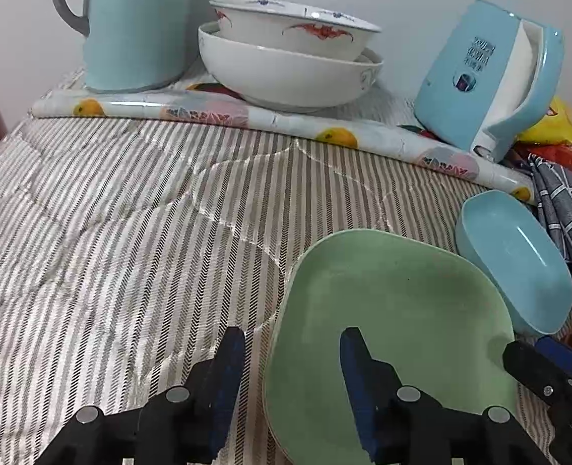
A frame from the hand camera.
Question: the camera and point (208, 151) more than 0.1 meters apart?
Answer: yes

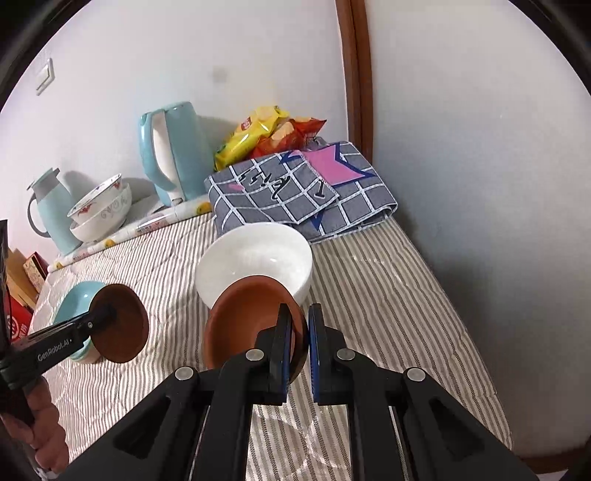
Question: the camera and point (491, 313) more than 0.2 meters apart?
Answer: yes

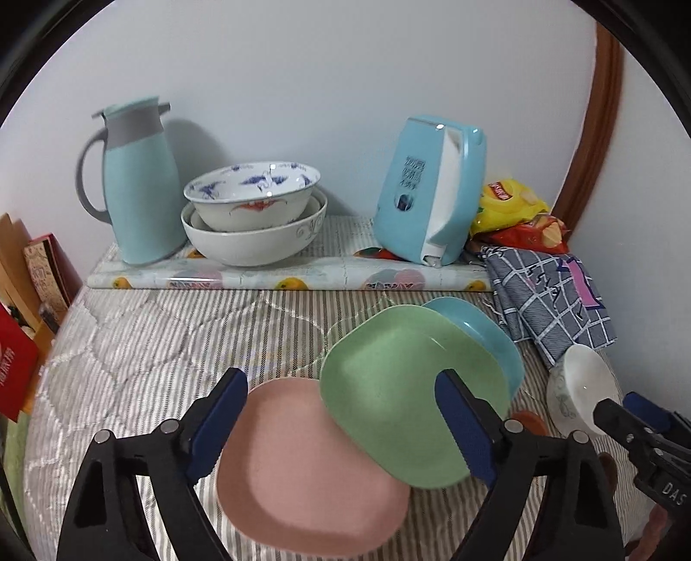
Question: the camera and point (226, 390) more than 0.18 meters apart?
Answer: no

